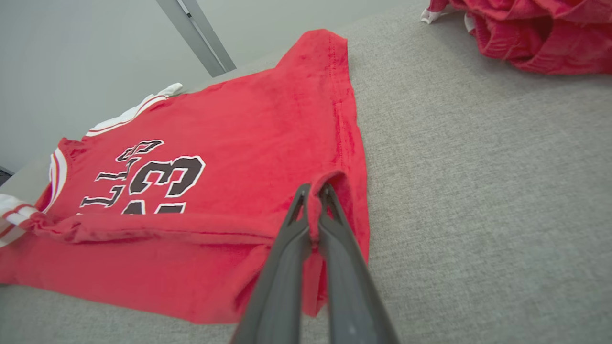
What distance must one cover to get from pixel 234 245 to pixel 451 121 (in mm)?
171

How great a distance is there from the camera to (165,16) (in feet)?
1.787

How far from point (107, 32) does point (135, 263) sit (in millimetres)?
670

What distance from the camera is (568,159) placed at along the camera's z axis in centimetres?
12.4

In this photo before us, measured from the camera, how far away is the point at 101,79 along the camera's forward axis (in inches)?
25.45

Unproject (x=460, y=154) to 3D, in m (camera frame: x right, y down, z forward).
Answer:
(0.097, -0.010, 0.146)

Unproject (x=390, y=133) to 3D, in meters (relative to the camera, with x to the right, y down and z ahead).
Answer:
(0.063, -0.028, 0.172)

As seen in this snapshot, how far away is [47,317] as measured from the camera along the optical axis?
7.06 inches

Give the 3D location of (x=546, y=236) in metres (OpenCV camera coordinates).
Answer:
(0.117, 0.032, 0.109)

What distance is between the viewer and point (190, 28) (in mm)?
569

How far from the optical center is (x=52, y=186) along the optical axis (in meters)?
0.286

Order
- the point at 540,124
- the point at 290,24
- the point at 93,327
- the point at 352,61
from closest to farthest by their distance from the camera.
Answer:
the point at 540,124 < the point at 93,327 < the point at 352,61 < the point at 290,24

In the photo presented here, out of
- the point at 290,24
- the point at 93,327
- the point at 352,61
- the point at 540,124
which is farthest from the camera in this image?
the point at 290,24

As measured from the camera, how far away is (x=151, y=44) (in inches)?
23.21

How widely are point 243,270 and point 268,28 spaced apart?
60.9 centimetres

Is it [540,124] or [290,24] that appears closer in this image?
[540,124]

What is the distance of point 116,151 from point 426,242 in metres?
0.344

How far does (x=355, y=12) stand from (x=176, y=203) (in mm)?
602

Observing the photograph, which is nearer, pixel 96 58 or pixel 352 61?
pixel 352 61

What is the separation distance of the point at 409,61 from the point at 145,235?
0.268 meters

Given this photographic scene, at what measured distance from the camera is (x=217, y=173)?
0.650ft

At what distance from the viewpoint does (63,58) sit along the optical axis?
1.944 feet
